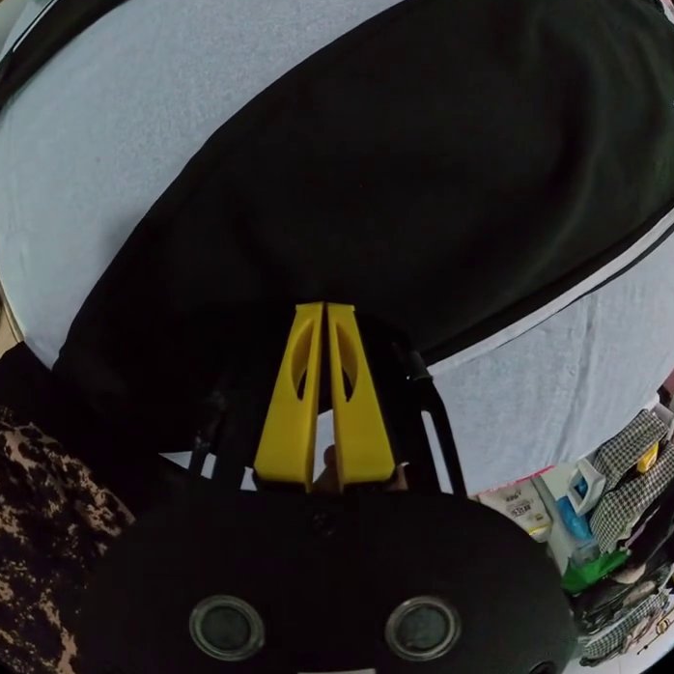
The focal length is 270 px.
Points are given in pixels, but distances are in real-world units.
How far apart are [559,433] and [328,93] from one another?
35.0 cm

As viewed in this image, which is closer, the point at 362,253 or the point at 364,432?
the point at 364,432

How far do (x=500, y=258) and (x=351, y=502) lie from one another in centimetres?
15.8

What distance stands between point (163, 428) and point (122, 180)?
0.705 feet

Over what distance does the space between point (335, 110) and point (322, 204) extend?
0.055m

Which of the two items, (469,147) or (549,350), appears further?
(549,350)

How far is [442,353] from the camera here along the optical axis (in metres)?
0.167

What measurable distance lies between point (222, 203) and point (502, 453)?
31.4 centimetres

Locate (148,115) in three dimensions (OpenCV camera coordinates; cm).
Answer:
(-12.8, -14.7, 11.4)

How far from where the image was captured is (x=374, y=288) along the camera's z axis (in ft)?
0.516

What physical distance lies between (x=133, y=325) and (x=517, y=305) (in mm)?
280

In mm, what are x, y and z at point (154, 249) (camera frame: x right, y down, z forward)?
(-125, -58, 152)

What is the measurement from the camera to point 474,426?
20.9cm

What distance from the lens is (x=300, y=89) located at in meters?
0.110

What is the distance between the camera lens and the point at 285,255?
15.1 centimetres

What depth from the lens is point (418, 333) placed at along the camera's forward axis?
167 mm

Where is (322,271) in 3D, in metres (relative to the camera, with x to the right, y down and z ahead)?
(-0.009, -0.038, 0.154)

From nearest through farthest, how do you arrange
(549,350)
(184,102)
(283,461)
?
1. (283,461)
2. (184,102)
3. (549,350)

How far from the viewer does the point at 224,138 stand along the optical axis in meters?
0.122

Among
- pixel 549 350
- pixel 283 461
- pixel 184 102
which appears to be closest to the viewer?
pixel 283 461

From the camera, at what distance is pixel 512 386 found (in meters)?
0.193

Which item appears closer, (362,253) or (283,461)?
(283,461)

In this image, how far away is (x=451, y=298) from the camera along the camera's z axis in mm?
157
